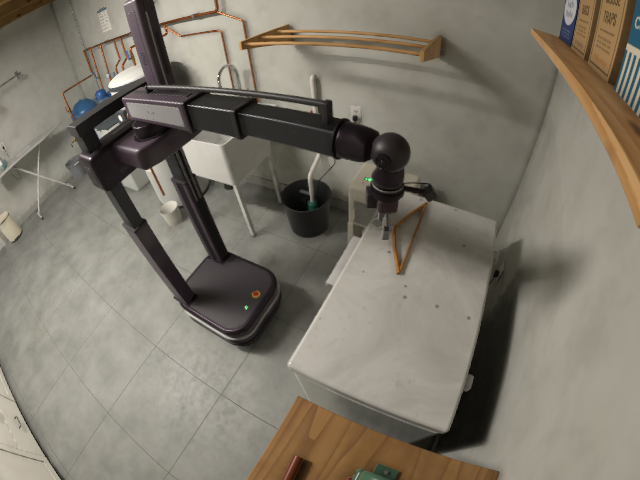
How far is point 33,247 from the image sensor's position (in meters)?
2.576

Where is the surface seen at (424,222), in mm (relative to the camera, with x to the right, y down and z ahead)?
(425, -71, 1212)

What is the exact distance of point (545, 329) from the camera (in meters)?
0.705

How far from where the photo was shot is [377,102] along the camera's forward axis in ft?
5.618

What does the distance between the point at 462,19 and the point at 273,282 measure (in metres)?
1.755

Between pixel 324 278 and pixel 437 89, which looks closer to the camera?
pixel 437 89

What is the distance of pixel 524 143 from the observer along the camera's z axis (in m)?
1.407

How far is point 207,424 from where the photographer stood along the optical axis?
1.465 meters

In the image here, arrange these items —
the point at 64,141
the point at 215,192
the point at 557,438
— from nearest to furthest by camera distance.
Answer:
the point at 557,438
the point at 215,192
the point at 64,141

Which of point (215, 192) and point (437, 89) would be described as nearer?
point (437, 89)

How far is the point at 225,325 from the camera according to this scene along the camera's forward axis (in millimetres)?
1602

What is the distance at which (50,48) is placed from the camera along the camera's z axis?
2.444 meters

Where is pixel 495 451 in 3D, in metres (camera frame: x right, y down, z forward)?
(0.506, 0.610, 0.646)

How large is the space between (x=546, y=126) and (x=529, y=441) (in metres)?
1.405

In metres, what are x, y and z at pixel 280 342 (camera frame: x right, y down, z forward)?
(-0.240, 0.622, 1.801)

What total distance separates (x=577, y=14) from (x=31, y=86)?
5087 mm

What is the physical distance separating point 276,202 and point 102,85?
8.959 ft

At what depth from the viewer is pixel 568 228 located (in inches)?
29.33

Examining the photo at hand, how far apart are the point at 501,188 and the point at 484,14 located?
104.1cm

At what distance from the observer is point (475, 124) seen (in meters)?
1.499

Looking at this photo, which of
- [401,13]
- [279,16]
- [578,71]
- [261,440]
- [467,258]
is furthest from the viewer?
[279,16]

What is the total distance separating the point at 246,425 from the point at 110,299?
151.4 cm
